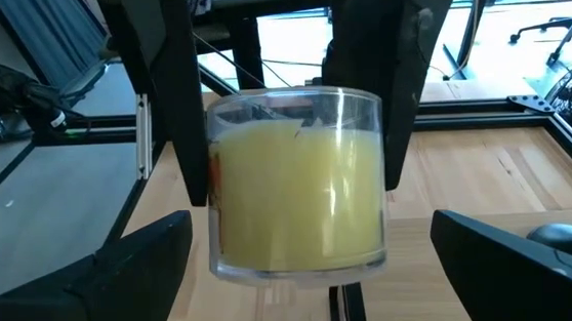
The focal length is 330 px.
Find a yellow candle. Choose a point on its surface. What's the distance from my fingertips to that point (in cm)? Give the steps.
Where the fingertips would meet: pixel (319, 222), depth ~ 10.9 cm
Yellow candle: pixel (297, 176), depth ~ 7.4 cm
Ahead = object depth - fingertip depth = 7.4 - 10.9 = -3.5 cm
Right of the fingertips ~ -0.8 cm
Down from the fingertips ~ -1.6 cm
Total distance = sqrt(ahead**2 + right**2 + down**2) = sqrt((-3.5)**2 + (-0.8)**2 + (-1.6)**2) = 3.9 cm
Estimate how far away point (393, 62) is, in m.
0.094
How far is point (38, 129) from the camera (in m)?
0.667
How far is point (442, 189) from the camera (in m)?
0.521
